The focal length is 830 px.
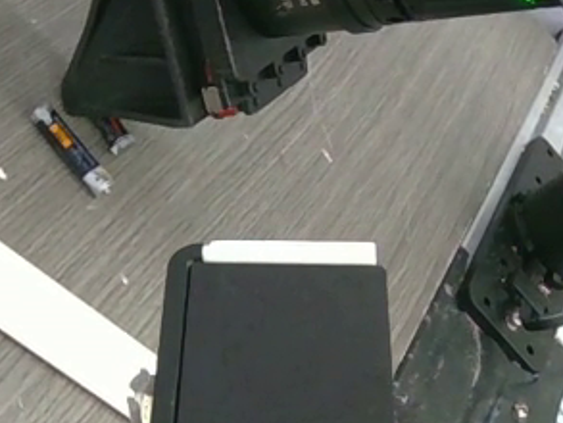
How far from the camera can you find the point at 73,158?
346 mm

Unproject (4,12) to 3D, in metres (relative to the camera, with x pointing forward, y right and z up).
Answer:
(0.367, -0.117, 0.083)

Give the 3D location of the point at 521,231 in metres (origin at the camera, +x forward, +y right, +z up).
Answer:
(0.517, 0.151, -0.013)

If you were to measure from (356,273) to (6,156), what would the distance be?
27.5 centimetres

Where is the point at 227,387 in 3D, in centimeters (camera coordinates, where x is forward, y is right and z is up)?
(7.6, -0.5, -1.6)

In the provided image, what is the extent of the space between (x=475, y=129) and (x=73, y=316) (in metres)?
0.348

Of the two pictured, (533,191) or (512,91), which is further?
(512,91)

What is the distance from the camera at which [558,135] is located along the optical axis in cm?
64.7

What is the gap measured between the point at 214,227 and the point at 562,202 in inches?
9.23

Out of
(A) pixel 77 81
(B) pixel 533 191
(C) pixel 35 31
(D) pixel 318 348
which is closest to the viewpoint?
(D) pixel 318 348

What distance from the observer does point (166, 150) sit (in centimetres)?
38.5

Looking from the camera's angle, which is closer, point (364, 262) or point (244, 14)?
point (364, 262)

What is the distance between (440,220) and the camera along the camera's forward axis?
0.497 m

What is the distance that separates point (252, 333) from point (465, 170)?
0.479 metres

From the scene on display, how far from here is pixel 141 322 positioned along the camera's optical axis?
0.332 metres

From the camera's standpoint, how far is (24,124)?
0.345 meters

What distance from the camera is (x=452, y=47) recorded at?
607 mm

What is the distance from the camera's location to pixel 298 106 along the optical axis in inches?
18.18

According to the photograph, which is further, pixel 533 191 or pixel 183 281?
pixel 533 191

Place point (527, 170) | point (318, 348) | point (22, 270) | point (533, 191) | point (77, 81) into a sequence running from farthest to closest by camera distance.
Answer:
point (527, 170) → point (533, 191) → point (77, 81) → point (22, 270) → point (318, 348)

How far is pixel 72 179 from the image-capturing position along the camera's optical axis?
1.134ft

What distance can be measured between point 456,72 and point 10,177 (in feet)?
1.176
